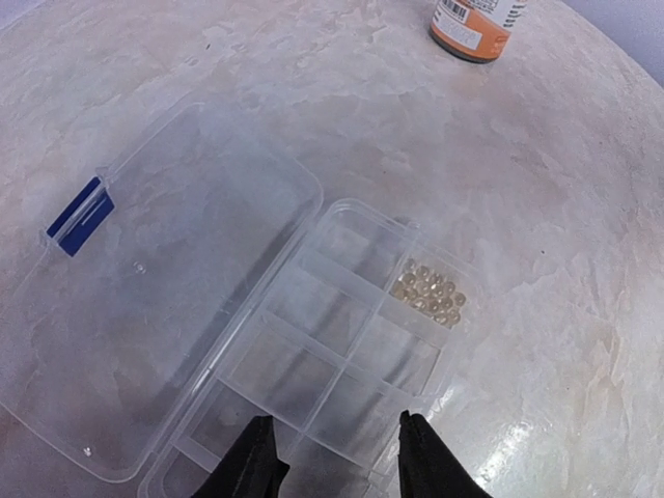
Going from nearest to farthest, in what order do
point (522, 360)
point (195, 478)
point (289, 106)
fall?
point (195, 478)
point (522, 360)
point (289, 106)

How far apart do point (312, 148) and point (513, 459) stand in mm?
156

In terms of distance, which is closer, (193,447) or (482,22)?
(193,447)

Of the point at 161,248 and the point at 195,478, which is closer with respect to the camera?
the point at 195,478

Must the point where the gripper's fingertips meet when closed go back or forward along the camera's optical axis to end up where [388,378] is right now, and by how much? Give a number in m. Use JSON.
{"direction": "forward", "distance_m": 0.030}

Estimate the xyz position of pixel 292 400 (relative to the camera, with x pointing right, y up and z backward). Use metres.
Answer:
(-0.014, -0.051, -0.117)

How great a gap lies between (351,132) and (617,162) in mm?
189

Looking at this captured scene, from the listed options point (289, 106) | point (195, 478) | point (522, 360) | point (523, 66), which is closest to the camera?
point (195, 478)

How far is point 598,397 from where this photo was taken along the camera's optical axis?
5.02 inches

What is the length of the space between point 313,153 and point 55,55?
8.02 inches

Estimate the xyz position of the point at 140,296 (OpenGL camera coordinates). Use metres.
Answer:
(-0.072, -0.018, -0.124)

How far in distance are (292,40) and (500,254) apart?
0.166m

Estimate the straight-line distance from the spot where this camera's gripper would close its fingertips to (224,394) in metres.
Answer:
0.043

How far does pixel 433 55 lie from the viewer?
0.672 feet

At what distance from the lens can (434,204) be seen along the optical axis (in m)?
0.156

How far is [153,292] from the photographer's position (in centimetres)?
12.6

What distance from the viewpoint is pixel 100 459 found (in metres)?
0.097

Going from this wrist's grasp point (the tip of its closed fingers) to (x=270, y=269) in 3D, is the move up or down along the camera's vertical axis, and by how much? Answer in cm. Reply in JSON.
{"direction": "up", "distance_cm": 4.3}

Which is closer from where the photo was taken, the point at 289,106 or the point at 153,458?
the point at 153,458

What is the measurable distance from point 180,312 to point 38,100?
0.557 feet

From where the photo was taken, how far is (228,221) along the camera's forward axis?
0.463 ft

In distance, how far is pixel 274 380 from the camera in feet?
0.390

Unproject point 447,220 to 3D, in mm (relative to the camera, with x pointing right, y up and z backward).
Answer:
(50, 13, -154)

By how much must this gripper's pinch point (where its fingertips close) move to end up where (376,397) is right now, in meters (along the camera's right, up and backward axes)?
(0.014, -0.001, -0.026)

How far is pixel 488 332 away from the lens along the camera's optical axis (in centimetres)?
13.5

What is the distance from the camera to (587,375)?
132 mm

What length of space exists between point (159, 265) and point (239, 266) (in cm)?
3.2
